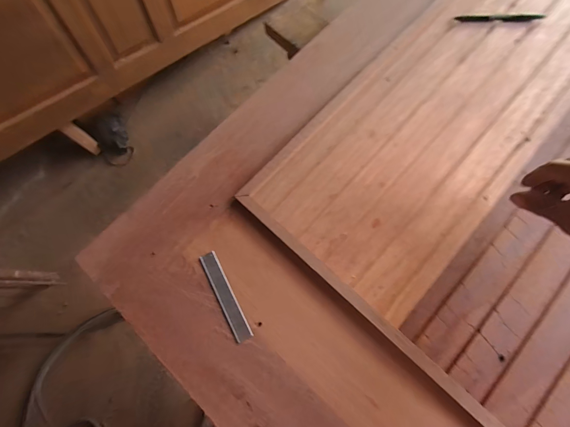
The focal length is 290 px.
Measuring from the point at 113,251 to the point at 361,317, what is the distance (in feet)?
1.126

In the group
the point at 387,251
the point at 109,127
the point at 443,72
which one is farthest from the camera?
the point at 109,127

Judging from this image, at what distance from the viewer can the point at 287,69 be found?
0.485 m

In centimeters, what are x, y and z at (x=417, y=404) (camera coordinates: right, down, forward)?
(15.3, 22.2, 33.9)

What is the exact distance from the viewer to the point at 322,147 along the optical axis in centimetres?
43.7

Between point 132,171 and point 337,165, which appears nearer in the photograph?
point 337,165

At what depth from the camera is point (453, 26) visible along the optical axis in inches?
19.38

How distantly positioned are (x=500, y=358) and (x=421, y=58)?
45.0 centimetres

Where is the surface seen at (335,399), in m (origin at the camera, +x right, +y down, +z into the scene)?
(0.060, 0.222, 0.349)

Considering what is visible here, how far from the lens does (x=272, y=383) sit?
355mm

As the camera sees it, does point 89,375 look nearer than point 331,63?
No

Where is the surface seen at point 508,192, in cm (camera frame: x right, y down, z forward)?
(31.2, -3.0, 40.8)

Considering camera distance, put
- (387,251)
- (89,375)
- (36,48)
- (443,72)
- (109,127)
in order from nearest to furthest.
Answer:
1. (387,251)
2. (443,72)
3. (36,48)
4. (89,375)
5. (109,127)

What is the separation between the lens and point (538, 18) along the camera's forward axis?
0.487 m

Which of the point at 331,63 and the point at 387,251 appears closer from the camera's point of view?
the point at 387,251

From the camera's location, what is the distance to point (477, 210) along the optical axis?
40.5 centimetres

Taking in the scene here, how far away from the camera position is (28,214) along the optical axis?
1.366m

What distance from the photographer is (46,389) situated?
104.9cm

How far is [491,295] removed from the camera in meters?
0.376

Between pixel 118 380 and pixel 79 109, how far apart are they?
1.137 meters

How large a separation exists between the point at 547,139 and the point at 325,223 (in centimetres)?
35.6

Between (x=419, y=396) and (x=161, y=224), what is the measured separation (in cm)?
39.2

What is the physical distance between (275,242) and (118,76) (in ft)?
4.025
